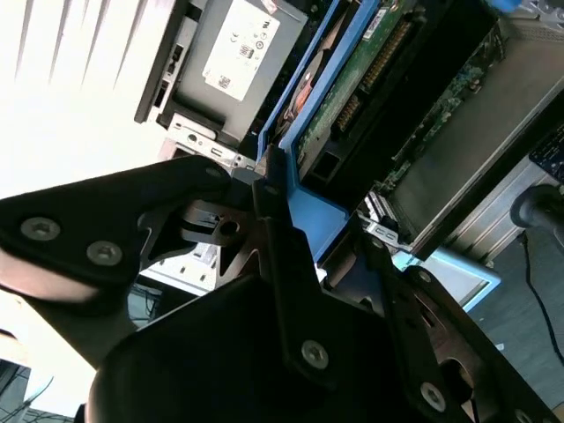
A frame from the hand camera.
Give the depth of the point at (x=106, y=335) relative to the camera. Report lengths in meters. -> Around 0.066 m
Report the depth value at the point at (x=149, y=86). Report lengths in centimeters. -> Around 31.2 cm
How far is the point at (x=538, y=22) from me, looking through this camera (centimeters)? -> Around 35.3 cm
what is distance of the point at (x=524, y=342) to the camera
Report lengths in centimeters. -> Around 206.5 cm
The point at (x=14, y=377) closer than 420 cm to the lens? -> Yes
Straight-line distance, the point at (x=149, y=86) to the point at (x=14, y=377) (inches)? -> Around 91.7 in
